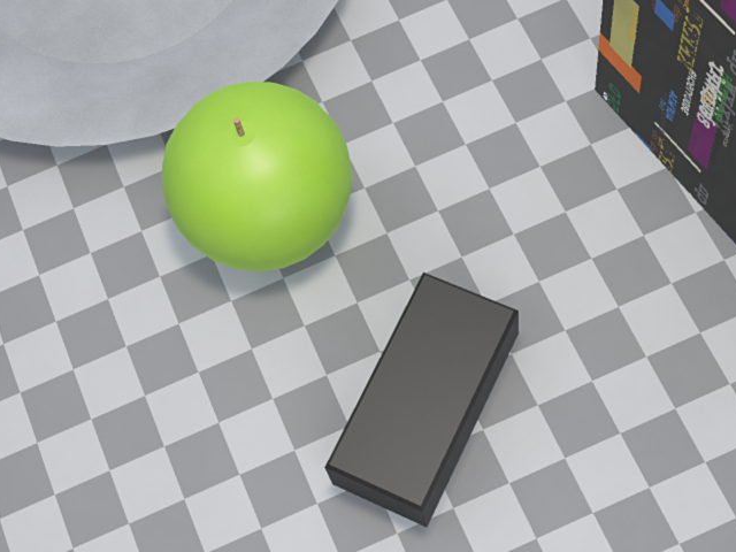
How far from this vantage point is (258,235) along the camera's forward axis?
519 millimetres

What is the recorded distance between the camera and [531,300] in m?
0.551

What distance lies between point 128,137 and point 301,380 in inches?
4.91

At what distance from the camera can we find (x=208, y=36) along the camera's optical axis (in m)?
0.608

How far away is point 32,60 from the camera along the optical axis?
614mm

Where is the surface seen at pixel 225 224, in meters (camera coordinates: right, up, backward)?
(-0.052, 0.019, -0.517)

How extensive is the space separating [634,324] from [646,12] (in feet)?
0.395

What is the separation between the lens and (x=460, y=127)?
585 mm

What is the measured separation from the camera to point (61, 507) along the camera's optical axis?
537 millimetres

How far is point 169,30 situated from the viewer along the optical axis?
0.615 m

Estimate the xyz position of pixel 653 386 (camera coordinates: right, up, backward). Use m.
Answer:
(0.108, -0.042, -0.533)

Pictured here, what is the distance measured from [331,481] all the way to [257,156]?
123 mm

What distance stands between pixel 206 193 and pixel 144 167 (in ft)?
0.283

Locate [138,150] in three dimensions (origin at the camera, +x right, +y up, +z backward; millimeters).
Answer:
(-98, 54, -597)

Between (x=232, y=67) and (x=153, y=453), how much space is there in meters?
0.166

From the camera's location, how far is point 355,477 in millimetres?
503

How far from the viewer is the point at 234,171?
0.512m
